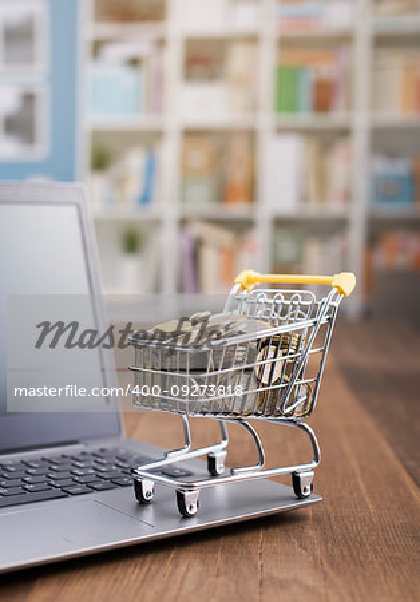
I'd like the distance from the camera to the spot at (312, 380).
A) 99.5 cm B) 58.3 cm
B
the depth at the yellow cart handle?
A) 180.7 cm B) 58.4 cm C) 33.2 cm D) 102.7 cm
B
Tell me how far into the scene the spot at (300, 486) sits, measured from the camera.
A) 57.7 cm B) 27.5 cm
A
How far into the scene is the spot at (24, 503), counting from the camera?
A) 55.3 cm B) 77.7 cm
A
